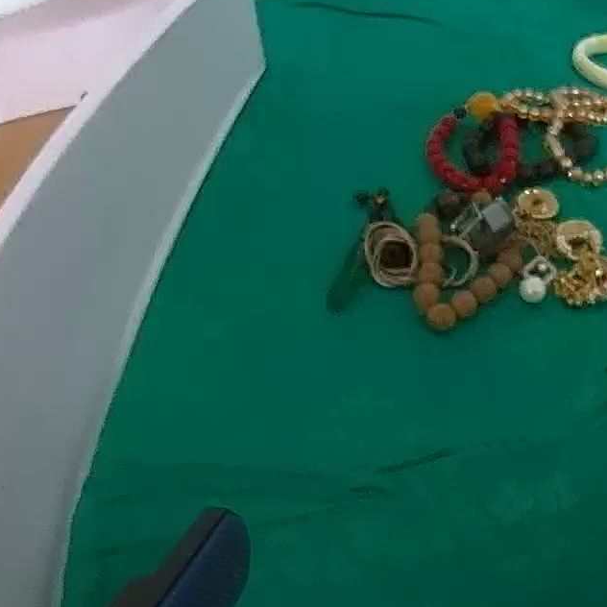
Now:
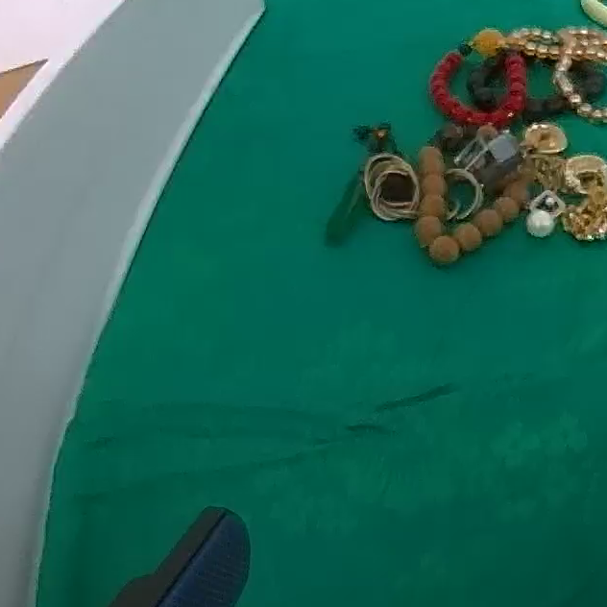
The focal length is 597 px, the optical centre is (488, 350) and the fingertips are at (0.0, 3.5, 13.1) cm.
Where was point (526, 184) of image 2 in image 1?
[518, 250]
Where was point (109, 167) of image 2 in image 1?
[118, 232]
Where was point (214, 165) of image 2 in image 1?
[219, 228]
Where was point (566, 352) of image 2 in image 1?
[558, 414]
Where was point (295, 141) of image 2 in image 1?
[297, 206]
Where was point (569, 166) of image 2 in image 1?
[560, 231]
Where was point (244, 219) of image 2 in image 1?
[249, 284]
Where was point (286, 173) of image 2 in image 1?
[289, 238]
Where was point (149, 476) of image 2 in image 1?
[164, 532]
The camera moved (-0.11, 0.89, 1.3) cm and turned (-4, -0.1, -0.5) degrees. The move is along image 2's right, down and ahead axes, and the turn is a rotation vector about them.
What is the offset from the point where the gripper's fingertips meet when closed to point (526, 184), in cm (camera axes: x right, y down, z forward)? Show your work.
In image 1: (518, 250)
Lens distortion: too large to triangulate
Depth ≈ 26.4 cm
Right of the camera ≈ 1.7 cm
Down from the camera ≈ -7.6 cm
Offset = (right, down, depth) − fingertips = (1.7, -7.6, 26.4) − (0.0, 3.5, 13.1) = (1.7, -11.1, 13.3) cm
Between the fingers? no
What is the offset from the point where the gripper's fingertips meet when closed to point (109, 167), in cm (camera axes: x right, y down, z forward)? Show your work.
In image 1: (118, 232)
Lens distortion: too large to triangulate
Depth ≈ 21.4 cm
Right of the camera ≈ -16.7 cm
Down from the camera ≈ -8.0 cm
Offset = (right, down, depth) − fingertips = (-16.7, -8.0, 21.4) − (0.0, 3.5, 13.1) = (-16.7, -11.5, 8.3) cm
Between the fingers? no
